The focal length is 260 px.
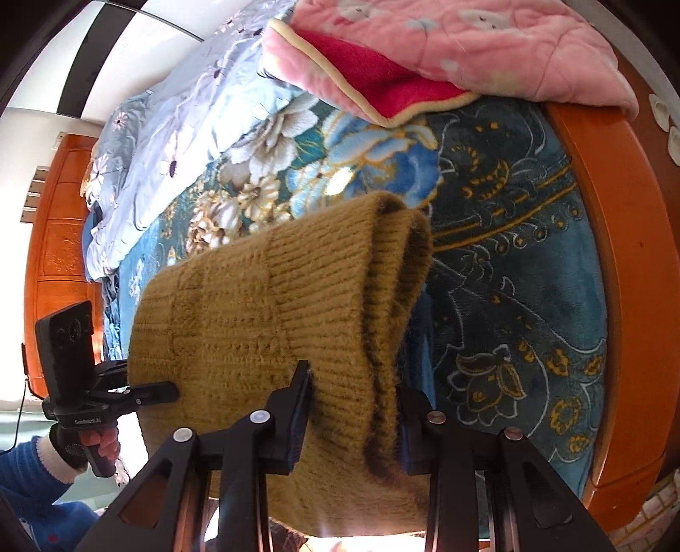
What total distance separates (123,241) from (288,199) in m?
0.776

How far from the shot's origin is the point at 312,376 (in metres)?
0.115

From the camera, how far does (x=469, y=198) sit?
0.212 m

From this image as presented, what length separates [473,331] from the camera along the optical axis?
0.209 m

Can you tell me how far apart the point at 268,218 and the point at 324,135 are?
0.151 m

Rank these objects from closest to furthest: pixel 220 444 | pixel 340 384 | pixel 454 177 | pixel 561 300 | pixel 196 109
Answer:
pixel 220 444 < pixel 340 384 < pixel 561 300 < pixel 454 177 < pixel 196 109

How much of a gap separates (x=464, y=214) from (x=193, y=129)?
560 millimetres

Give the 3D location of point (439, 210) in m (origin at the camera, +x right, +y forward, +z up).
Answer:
(0.091, 0.225, 0.080)

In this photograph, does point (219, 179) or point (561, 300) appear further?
point (219, 179)

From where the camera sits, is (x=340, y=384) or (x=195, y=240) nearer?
(x=340, y=384)

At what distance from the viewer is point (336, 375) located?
0.347 feet

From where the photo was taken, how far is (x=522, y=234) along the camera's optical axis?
0.189m

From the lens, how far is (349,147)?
0.962 ft

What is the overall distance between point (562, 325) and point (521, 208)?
0.112 meters

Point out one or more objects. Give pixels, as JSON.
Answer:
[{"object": "sweater", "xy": [264, 306]}]

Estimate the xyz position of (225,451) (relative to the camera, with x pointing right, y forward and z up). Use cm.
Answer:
(-3.5, 6.1, -4.6)

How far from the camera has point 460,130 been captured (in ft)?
0.695

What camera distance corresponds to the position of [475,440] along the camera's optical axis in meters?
0.069
